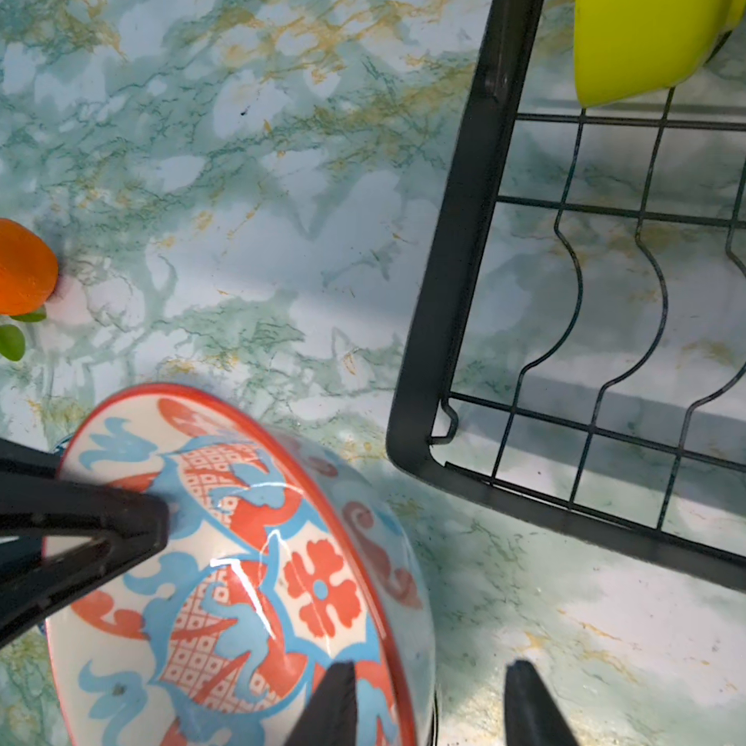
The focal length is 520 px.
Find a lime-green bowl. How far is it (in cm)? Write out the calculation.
Position in the image: (646, 17)
Opposite edges: (574, 26), (734, 26)
Span in the image = 734 − 574 = 160 px
True span ≈ 5.6 cm
Depth = focal length × true span / span in the image = 520 × 5.6 / 160 = 18.2 cm
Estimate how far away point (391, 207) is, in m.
0.30
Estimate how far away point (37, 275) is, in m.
0.37
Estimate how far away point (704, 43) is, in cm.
18.2
